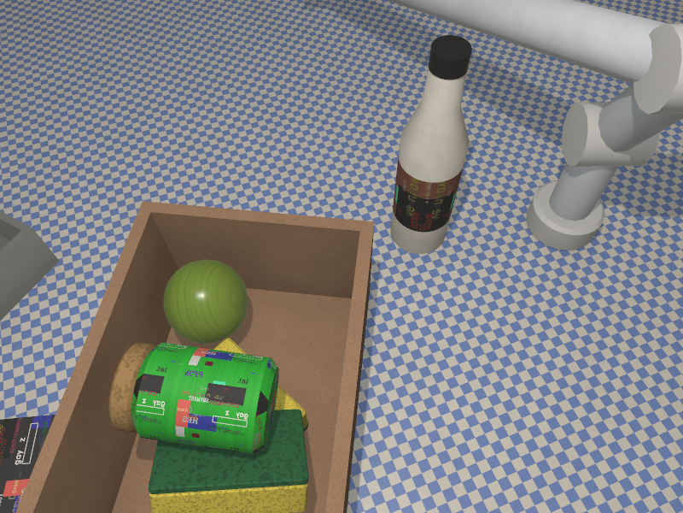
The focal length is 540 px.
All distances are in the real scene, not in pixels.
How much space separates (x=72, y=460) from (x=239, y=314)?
16.4cm

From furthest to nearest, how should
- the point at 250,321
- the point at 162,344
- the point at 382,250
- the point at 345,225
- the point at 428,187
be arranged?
the point at 382,250 → the point at 250,321 → the point at 428,187 → the point at 345,225 → the point at 162,344

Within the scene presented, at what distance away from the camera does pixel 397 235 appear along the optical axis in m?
0.570

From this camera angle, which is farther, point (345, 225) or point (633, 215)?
point (633, 215)

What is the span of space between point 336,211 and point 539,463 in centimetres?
32.2

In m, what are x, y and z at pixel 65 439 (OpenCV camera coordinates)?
(-0.184, 0.121, 0.361)

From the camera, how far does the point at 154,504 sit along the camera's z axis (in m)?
0.361

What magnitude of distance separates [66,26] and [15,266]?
0.454 metres

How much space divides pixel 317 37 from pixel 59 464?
64.1cm

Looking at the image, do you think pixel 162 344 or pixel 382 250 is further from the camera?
pixel 382 250

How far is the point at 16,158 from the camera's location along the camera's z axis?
0.658m

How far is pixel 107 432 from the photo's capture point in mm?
419

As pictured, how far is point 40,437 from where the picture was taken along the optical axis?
1.476ft

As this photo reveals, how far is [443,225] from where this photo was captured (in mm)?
546

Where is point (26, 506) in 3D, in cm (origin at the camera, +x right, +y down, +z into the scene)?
(-19.5, 15.4, 33.4)

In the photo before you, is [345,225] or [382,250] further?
[382,250]

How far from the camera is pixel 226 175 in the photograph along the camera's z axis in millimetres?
640

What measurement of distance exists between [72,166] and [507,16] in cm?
51.2

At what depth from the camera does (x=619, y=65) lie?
381 mm

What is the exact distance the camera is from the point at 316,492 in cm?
44.6

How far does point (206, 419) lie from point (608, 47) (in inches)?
14.83

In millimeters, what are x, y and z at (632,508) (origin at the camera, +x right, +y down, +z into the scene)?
(236, 204, 439)

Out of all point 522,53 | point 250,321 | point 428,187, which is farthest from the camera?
point 522,53
